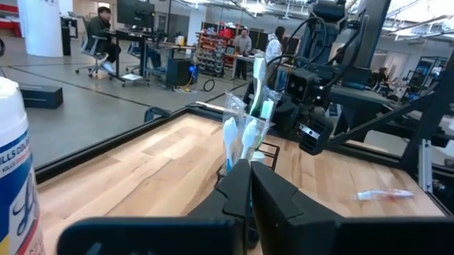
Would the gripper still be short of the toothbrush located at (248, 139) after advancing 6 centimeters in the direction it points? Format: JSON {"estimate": true}
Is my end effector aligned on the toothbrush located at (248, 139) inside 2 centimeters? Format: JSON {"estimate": false}
